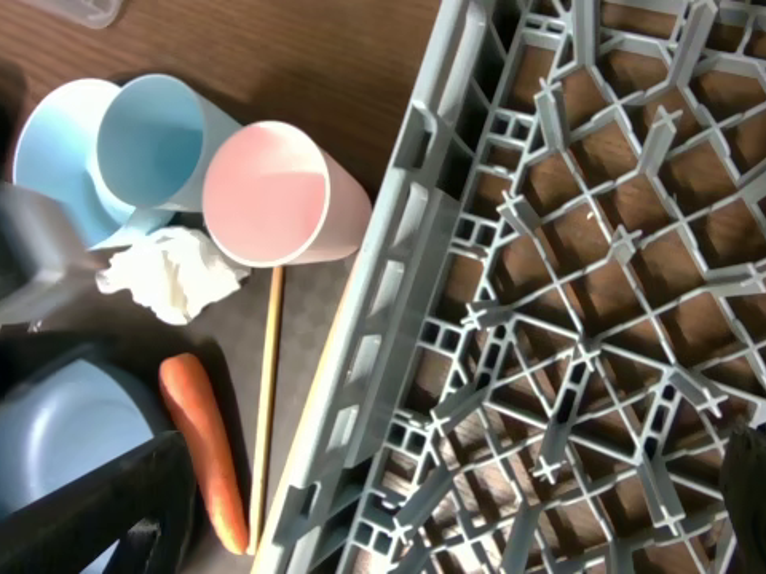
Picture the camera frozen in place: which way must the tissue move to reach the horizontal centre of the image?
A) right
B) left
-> A
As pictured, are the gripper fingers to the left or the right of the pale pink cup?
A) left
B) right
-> B
